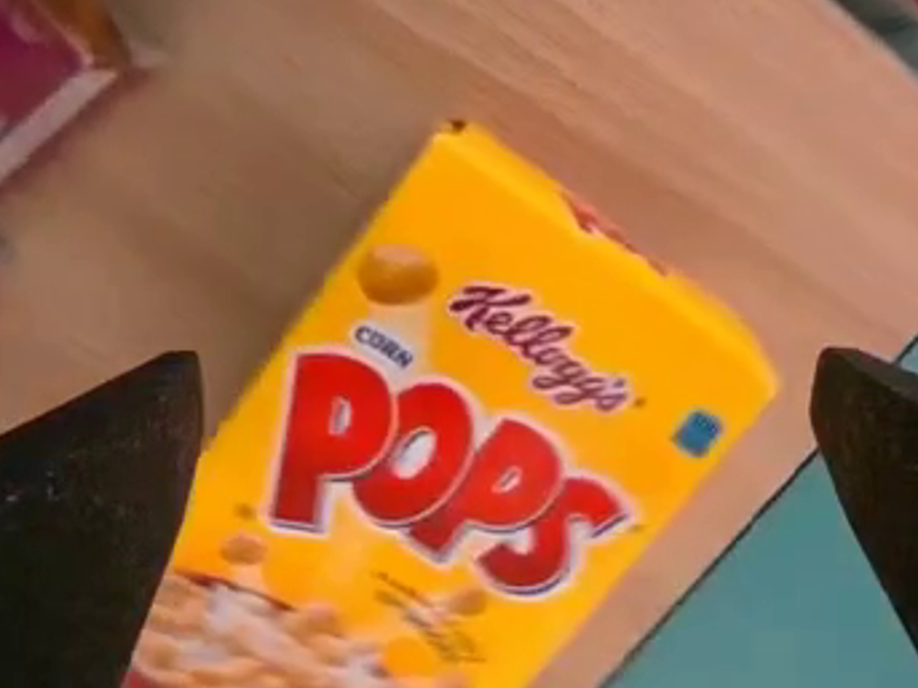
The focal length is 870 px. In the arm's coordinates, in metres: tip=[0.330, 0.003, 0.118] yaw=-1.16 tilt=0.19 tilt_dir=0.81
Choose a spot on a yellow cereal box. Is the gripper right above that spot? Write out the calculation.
Yellow cereal box: at (509, 389)
Where the gripper would land: (535, 342)
Gap right in the image ≈ -0.005 m
Gap up in the image ≈ -0.008 m
Image right, in the arm's axes = (cos(yaw), sin(yaw)) = (cos(-1.16), sin(-1.16)) = (0.399, -0.917)
Image up, in the arm's axes = (-sin(yaw), cos(yaw)) = (0.917, 0.399)
Move = gap right * image right + gap up * image up = -0.005 * (0.399, -0.917) + (-0.008) * (0.917, 0.399) = (-0.009, 0.001) m
Target = tip + move = (0.330, 0.003) + (-0.009, 0.001) = (0.321, 0.004) m
Distance to move = sqrt((-0.009)^2 + 0.001^2) = 0.009 m
Lined up (within 0.02 m)? 0.009 < 0.02, so yes
